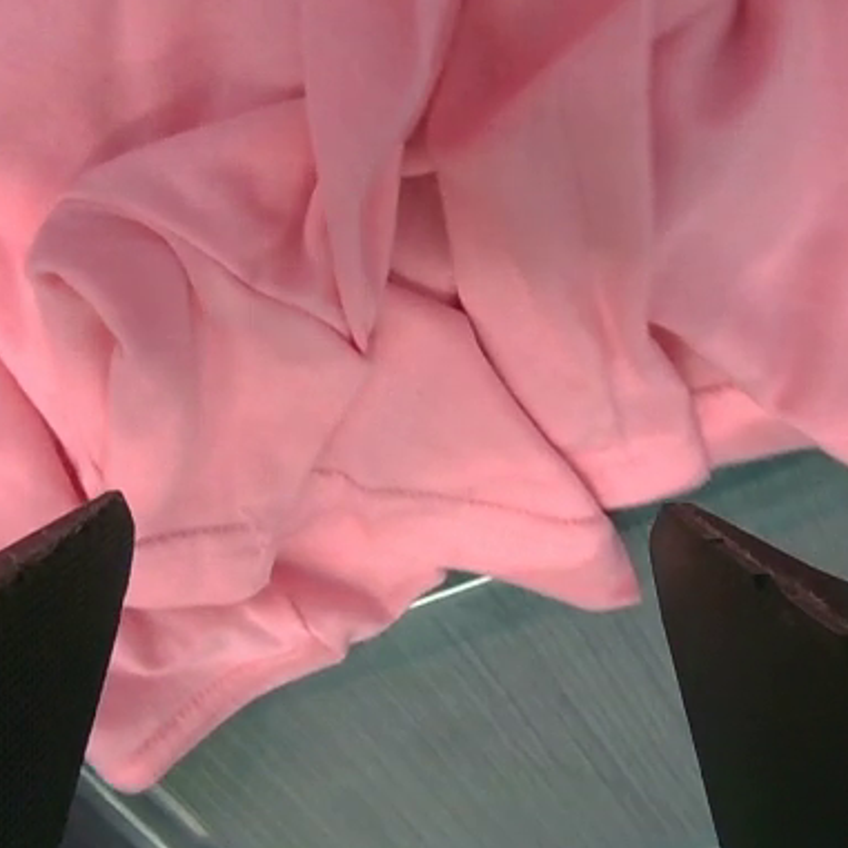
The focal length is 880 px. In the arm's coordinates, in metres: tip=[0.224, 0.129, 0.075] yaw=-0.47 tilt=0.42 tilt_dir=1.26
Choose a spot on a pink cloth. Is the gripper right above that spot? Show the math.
Pink cloth: pixel (383, 225)
Going straight down, the gripper lands at: (412, 424)
Error right in the image: about -0.004 m
Error up in the image: about 0.045 m
Image right, in the arm's axes = (cos(yaw), sin(yaw)) = (cos(-0.47), sin(-0.47)) = (0.892, -0.453)
Image up, in the arm's axes = (-sin(yaw), cos(yaw)) = (0.453, 0.892)
Move = error right * image right + error up * image up = -0.004 * (0.892, -0.453) + 0.045 * (0.453, 0.892) = (0.017, 0.042) m
New position = tip + move = (0.224, 0.129) + (0.017, 0.042) = (0.241, 0.171) m
Length of the move = sqrt(0.017^2 + 0.042^2) = 0.045 m
Lined up (within 0.02 m)? 0.045 >= 0.02, so no
